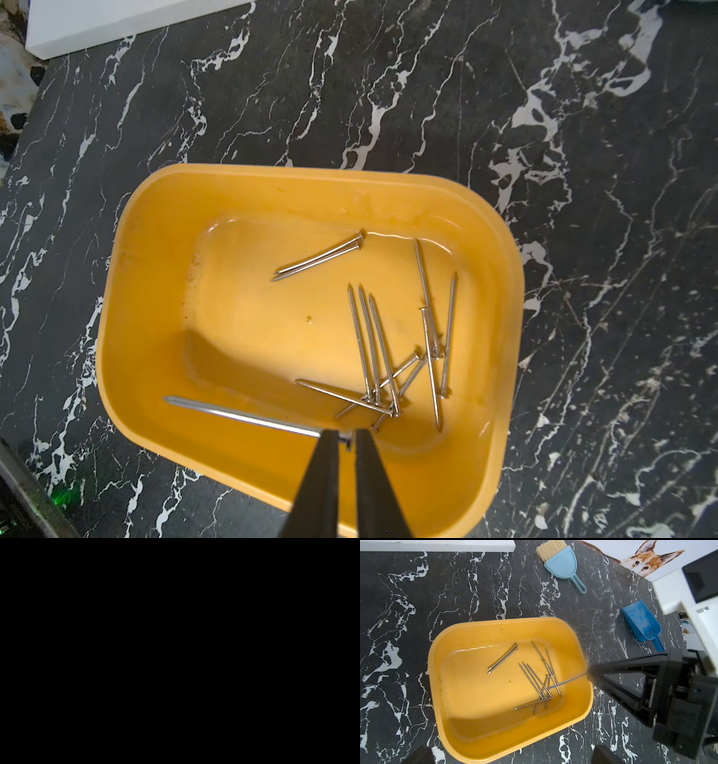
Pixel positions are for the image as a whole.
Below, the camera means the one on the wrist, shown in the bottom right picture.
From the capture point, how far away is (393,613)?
0.223m

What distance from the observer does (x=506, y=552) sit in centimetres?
37.4

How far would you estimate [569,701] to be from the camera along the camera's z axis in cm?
32.1

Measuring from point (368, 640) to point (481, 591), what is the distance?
19.1cm

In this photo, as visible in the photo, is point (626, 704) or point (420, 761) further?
point (626, 704)

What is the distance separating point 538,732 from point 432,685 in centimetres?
14.9

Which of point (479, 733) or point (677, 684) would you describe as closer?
point (677, 684)

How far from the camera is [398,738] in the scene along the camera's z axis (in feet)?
0.614

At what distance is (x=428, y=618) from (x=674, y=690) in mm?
324

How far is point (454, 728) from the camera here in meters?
0.222

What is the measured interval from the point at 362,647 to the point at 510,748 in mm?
230

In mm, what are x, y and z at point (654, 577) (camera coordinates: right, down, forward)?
(419, -258, 711)

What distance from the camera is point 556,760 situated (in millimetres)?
296

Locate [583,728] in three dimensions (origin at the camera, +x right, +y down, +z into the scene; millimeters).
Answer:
(85, 142, 347)

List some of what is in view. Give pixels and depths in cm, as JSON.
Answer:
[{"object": "yellow-orange storage box", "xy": [434, 668], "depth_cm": 18.0}]

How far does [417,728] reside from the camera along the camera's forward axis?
0.659 feet

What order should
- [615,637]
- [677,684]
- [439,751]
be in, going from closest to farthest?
[677,684] → [439,751] → [615,637]

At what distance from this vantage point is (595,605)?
48.2 centimetres
